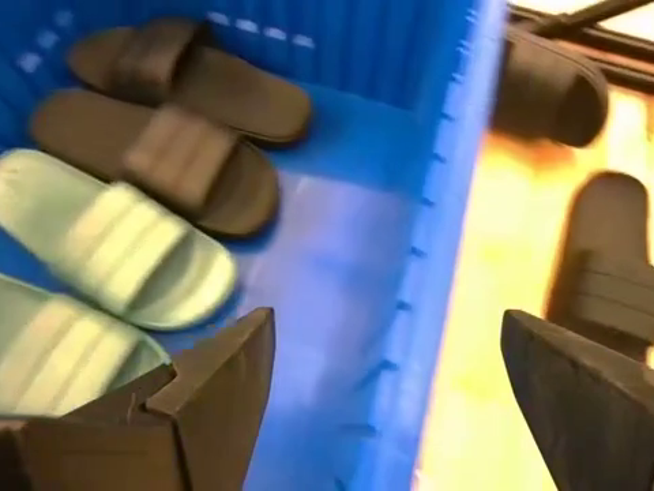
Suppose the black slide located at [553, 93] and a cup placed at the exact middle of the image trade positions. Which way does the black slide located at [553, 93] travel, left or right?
left
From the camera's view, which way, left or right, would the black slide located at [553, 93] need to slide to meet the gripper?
left
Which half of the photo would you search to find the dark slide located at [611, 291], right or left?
right
